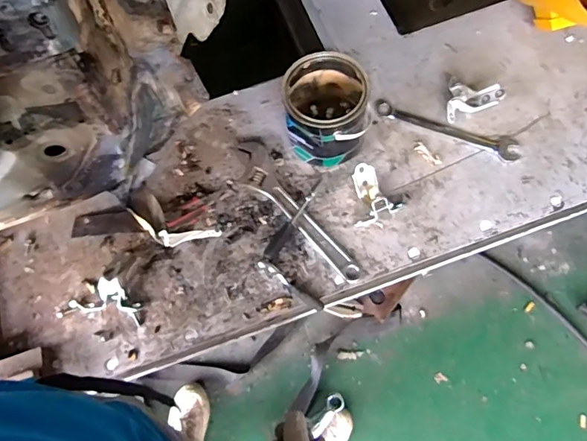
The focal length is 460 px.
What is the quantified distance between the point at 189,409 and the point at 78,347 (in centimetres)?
49.3

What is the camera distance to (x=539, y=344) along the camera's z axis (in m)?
1.313

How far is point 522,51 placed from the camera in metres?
1.012

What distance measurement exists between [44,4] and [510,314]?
138.7 centimetres

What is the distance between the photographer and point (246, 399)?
51.09 inches

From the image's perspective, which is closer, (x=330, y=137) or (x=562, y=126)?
(x=330, y=137)

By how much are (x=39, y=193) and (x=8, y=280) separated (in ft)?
1.643

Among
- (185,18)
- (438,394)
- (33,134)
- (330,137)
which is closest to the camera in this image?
(33,134)

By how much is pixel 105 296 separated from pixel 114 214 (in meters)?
0.170

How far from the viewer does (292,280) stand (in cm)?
86.1

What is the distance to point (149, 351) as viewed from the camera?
83.6 cm

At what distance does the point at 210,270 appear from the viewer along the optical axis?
2.895 ft

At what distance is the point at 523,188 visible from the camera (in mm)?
899

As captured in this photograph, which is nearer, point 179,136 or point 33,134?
point 33,134

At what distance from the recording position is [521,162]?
0.921 m

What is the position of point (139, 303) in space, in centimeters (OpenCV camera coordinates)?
(-29.2, 15.7, 86.8)

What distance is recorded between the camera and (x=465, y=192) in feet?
2.961

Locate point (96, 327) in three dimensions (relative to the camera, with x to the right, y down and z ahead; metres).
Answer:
(-0.370, 0.200, 0.861)

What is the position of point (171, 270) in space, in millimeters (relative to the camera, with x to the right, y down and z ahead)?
(-237, 96, 889)

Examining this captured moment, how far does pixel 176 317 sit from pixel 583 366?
45.31 inches

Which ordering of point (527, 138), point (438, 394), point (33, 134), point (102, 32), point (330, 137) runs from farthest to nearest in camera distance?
point (438, 394) > point (527, 138) > point (330, 137) > point (33, 134) > point (102, 32)

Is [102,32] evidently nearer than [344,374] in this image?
Yes

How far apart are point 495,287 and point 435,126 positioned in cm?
65.4
